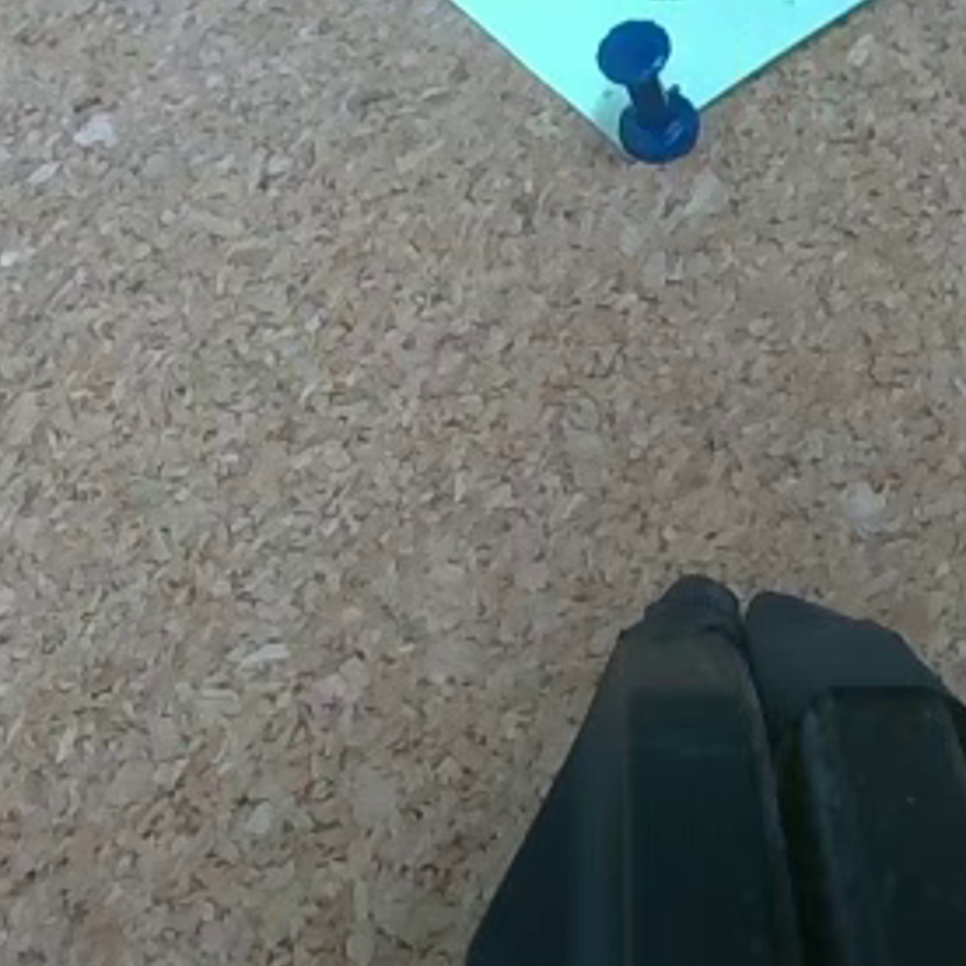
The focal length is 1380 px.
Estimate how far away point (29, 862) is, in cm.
10.0
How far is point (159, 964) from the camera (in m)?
0.096
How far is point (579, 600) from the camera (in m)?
0.109
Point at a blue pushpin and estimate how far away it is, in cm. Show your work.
Location: (659, 131)
Opposite edges: (629, 21), (668, 159)
Size in pixels = sqrt((668 - 629)**2 + (159 - 21)**2) = 143 px
Actual size ~ 1.3 cm
Depth = focal length * actual size / size in pixels = 1380 * 1.3 / 143 = 12.5 cm
